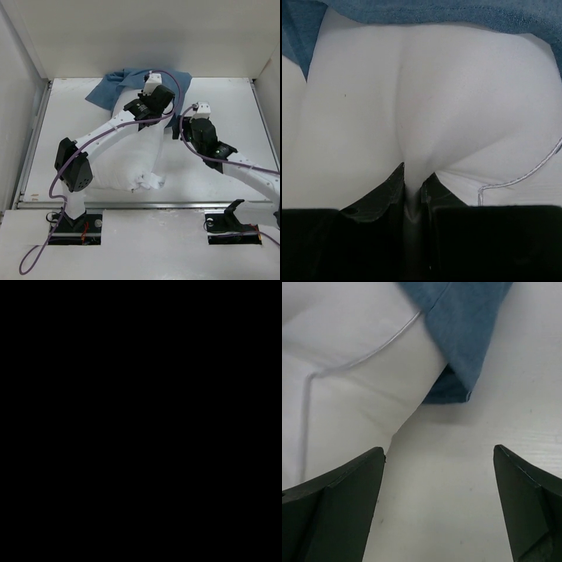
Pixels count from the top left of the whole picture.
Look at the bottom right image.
The pillow located at column 332, row 365 closer than 20cm to the fingertips? Yes
